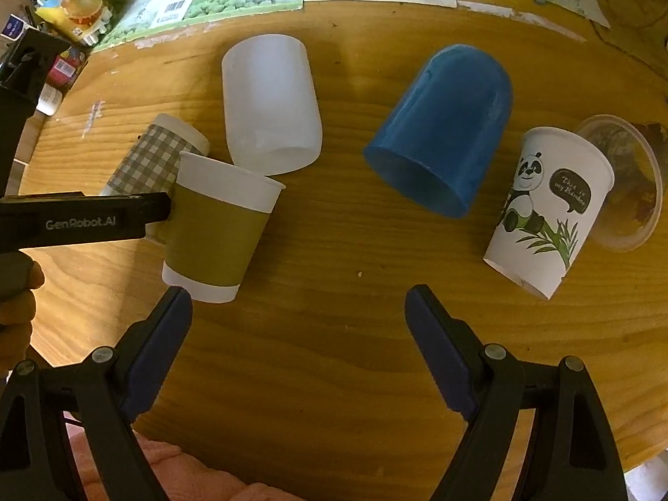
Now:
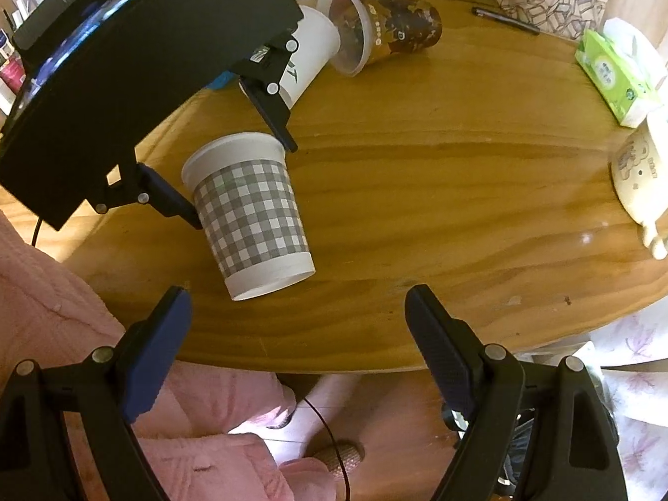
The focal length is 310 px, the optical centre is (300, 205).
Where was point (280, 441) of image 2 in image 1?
hidden
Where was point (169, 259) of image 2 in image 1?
[359, 449]
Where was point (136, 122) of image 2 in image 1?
moved
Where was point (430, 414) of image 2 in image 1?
hidden
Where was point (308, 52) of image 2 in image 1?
[583, 237]
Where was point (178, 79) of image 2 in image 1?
moved
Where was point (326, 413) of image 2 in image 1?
hidden
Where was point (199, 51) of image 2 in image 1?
moved
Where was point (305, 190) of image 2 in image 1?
hidden
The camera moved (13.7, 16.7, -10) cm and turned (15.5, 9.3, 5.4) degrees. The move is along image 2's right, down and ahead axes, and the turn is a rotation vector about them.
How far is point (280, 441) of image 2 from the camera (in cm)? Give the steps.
Same point in image 1: hidden, so can't triangulate
Depth ≈ 70.1 cm
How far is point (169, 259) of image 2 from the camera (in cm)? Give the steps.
Same point in image 1: (359, 449)
Lens distortion: too large to triangulate
Depth ≈ 22.0 cm
